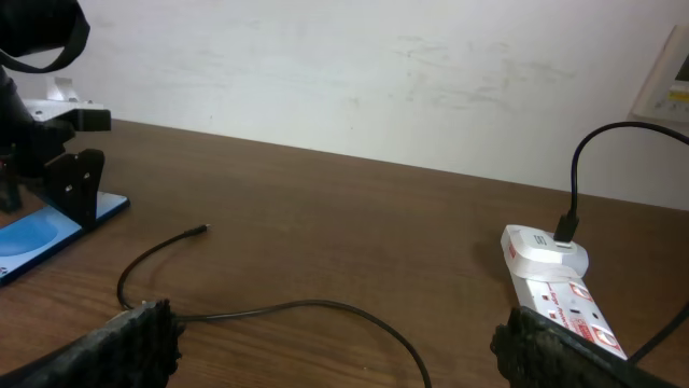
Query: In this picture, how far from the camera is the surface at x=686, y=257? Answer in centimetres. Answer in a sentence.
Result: In camera coordinates, the surface at x=686, y=257 has a depth of 45 cm.
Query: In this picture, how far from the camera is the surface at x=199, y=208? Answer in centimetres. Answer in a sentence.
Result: In camera coordinates, the surface at x=199, y=208 has a depth of 44 cm.
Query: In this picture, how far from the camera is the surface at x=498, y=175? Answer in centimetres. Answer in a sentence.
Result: In camera coordinates, the surface at x=498, y=175 has a depth of 60 cm.
